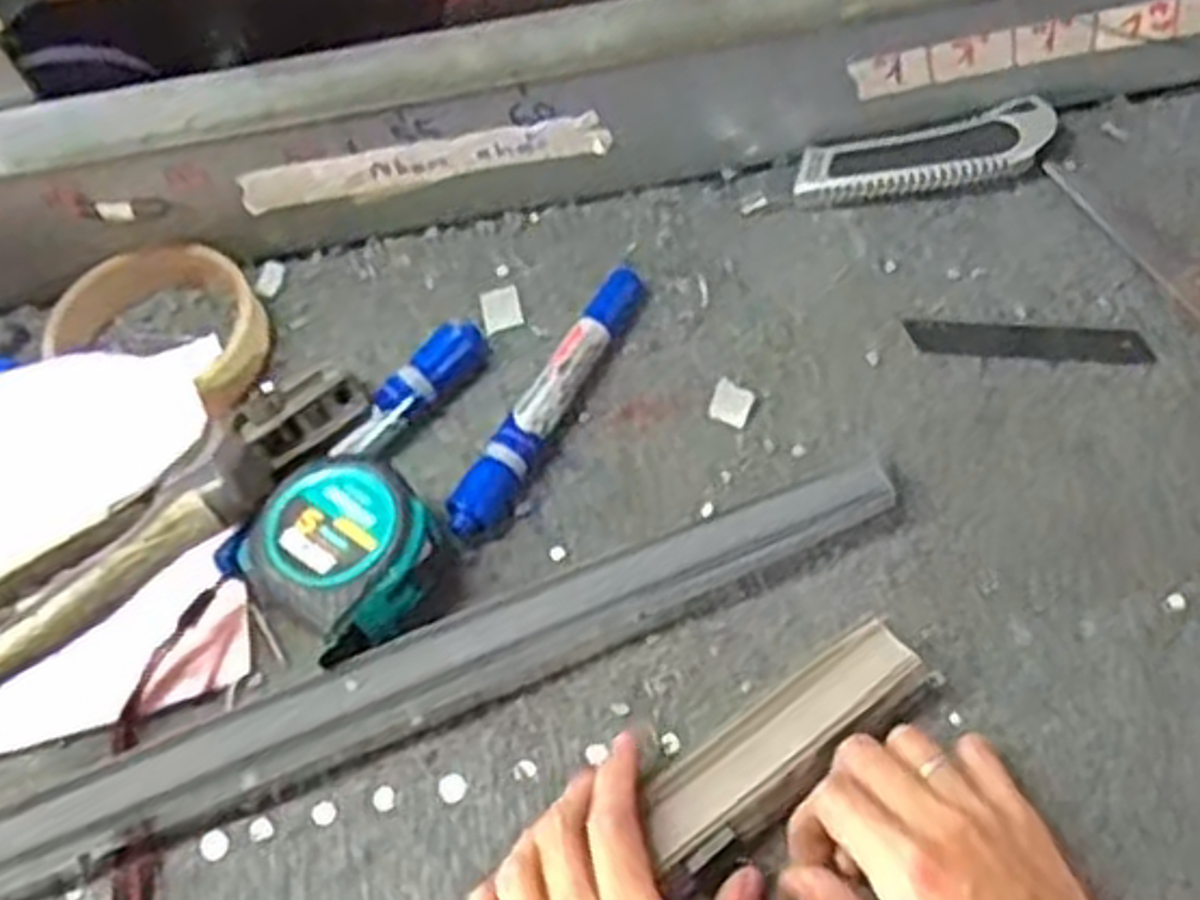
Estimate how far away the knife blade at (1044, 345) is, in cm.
56.4
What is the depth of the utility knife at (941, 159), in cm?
60.0
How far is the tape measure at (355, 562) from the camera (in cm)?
50.3
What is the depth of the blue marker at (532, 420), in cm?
54.9
